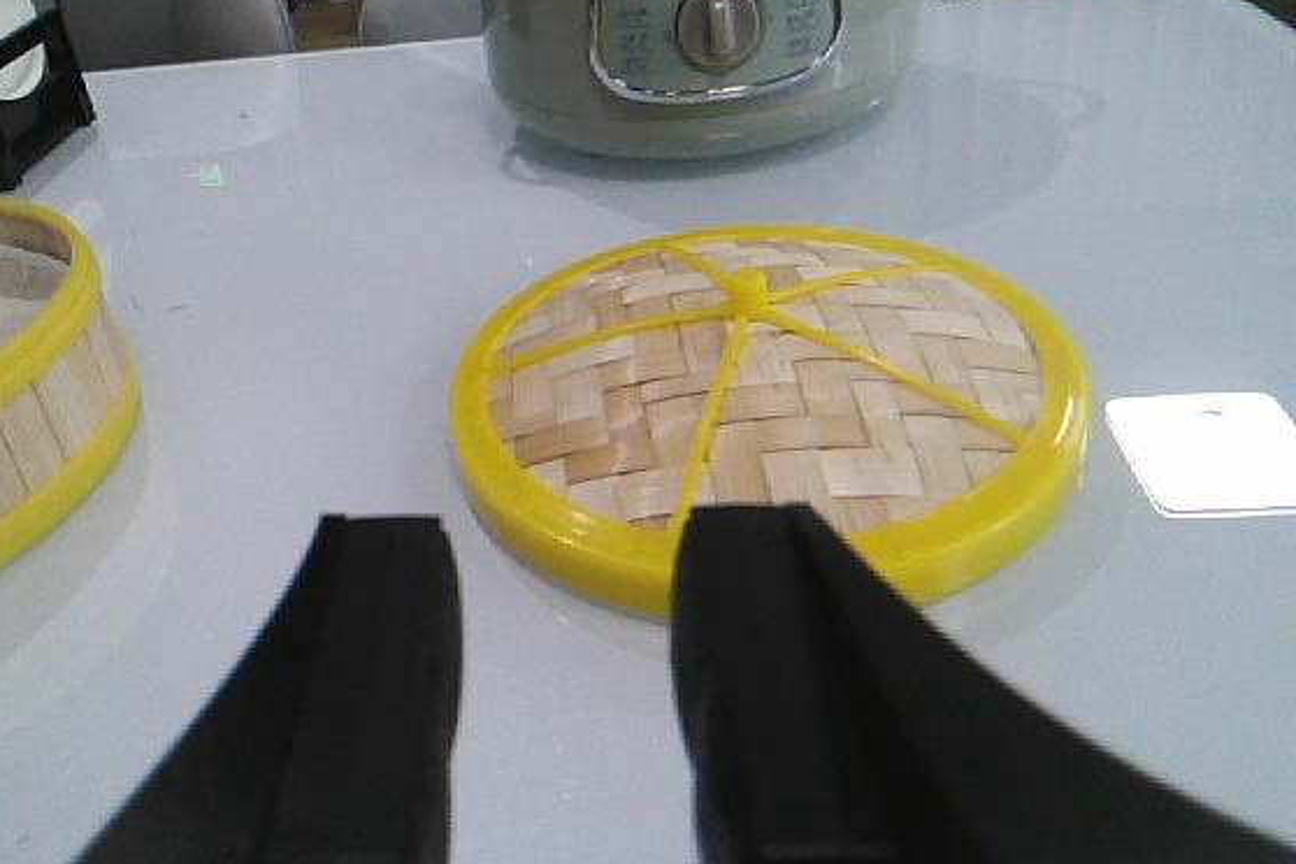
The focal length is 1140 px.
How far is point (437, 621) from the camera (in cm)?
9.1
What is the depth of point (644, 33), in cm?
55.0
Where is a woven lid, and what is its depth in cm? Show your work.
Position in the image: (860, 377)
Edge pixels: (456, 432), (1085, 399)
Size in the image = sqrt((1085 - 456)^2 + (432 - 399)^2) = 630 px
True size ≈ 20.6 cm
Depth = focal length * true size / size in the image = 1140 * 20.6 / 630 = 37.3 cm
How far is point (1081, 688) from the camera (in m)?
0.299
